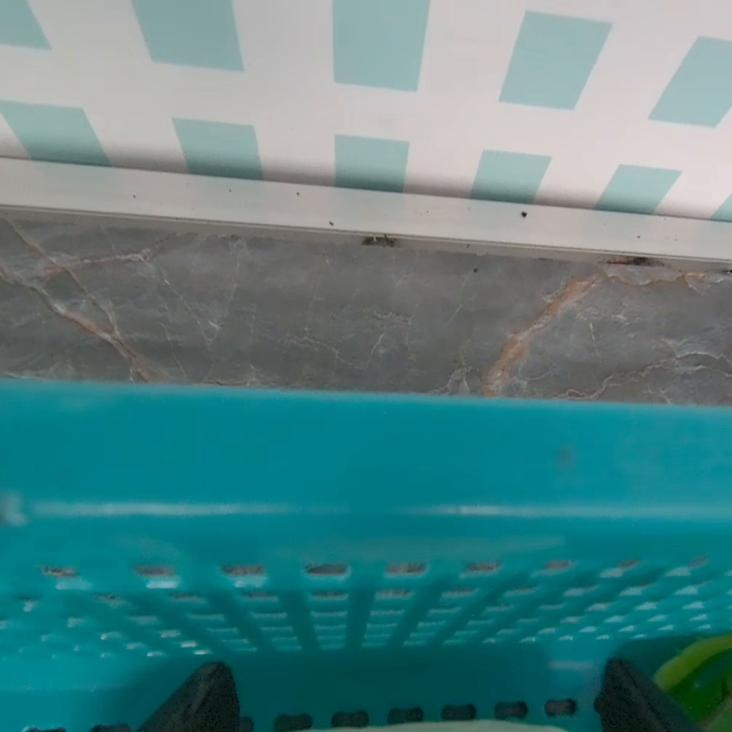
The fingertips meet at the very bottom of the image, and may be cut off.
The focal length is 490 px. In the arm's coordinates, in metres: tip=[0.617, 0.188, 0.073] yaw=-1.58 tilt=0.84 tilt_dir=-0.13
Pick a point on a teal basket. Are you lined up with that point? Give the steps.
Teal basket: at (44, 554)
Going straight down, the gripper lands at: (391, 672)
Gap right in the image: about -0.047 m
Gap up in the image: about 0.020 m
Image right, in the arm's axes = (cos(yaw), sin(yaw)) = (cos(-1.58), sin(-1.58)) = (-0.009, -1.000)
Image up, in the arm's axes = (-sin(yaw), cos(yaw)) = (1.000, -0.009)
Move = gap right * image right + gap up * image up = -0.047 * (-0.009, -1.000) + 0.020 * (1.000, -0.009) = (0.020, 0.047) m
Target = tip + move = (0.617, 0.188) + (0.020, 0.047) = (0.637, 0.235) m
Distance to move = sqrt(0.020^2 + 0.047^2) = 0.051 m
Lined up (within 0.02 m)? 0.051 >= 0.02, so no
